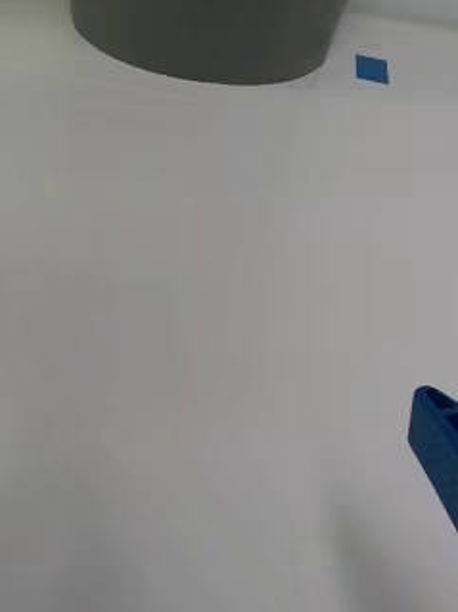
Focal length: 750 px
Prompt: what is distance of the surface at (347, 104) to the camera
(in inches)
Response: 15.8

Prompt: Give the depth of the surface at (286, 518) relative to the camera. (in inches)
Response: 8.0

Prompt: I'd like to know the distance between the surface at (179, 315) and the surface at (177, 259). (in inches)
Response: 1.2

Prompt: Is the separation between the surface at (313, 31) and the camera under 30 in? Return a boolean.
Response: True

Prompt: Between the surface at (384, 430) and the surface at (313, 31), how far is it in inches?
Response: 9.7

